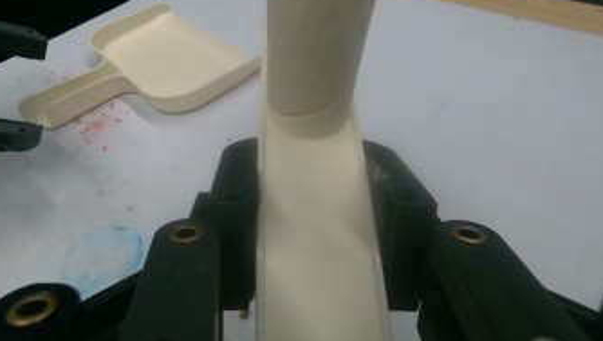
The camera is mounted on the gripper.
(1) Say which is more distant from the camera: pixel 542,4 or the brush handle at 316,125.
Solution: Pixel 542,4, I'd say.
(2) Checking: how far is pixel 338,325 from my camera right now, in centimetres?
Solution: The camera is 8 centimetres from pixel 338,325.
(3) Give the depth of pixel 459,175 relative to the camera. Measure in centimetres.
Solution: Estimated at 25 centimetres.
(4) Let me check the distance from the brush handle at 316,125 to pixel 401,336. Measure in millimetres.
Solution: Around 132 millimetres, point to point.
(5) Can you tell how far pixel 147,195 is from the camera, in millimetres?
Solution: Around 256 millimetres.
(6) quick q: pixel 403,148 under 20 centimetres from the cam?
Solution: no
